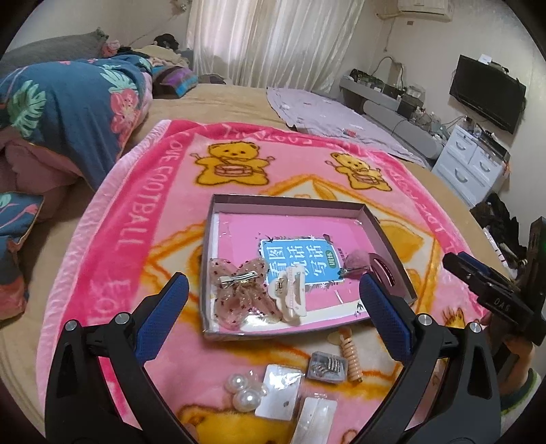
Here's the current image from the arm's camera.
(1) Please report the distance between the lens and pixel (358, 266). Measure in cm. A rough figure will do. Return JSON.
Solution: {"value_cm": 29}
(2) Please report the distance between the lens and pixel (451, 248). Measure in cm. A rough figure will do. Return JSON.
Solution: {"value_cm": 41}
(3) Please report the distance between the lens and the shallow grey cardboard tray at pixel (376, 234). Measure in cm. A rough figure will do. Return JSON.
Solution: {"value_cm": 37}
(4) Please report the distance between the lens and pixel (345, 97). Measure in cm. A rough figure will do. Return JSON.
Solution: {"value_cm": 251}
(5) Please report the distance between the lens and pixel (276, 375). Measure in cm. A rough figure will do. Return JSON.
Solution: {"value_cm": 18}
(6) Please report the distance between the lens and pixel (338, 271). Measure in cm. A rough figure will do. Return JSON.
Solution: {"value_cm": 31}
